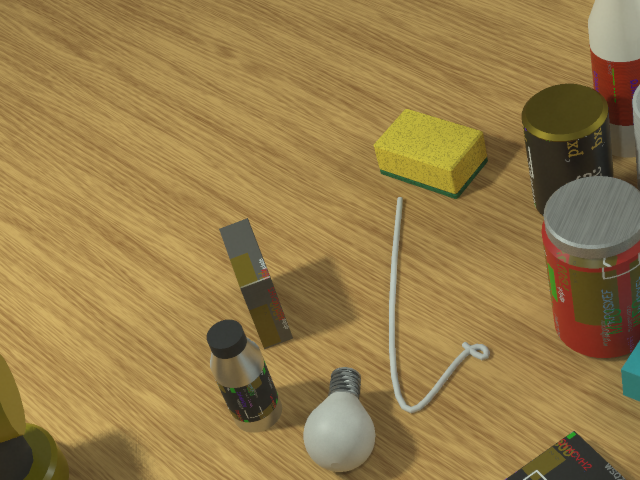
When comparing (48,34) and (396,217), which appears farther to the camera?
(48,34)

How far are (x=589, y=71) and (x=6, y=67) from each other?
0.691 m

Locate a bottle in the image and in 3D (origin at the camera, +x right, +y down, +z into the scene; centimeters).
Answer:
[243, 377], at (-6.1, 11.0, 102.8)

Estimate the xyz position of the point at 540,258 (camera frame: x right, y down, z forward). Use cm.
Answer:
(19.6, 1.6, 114.3)

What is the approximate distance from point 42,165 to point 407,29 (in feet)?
1.396

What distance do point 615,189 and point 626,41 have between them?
17.9 centimetres

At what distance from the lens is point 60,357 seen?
1.188 metres

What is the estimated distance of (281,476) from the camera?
1042 millimetres

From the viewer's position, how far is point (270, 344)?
3.732 feet

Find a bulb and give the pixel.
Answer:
(340, 425)

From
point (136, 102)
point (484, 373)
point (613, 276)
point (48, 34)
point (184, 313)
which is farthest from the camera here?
point (48, 34)

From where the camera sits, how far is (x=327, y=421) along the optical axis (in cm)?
100.0

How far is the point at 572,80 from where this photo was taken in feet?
4.256

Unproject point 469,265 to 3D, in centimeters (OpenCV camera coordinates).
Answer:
(13.4, 2.3, 115.6)

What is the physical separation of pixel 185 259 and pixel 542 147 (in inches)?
14.31

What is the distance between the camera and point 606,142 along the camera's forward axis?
3.638 ft

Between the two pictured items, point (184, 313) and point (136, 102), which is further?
point (136, 102)

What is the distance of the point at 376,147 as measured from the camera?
1235 millimetres

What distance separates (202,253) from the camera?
124.2cm
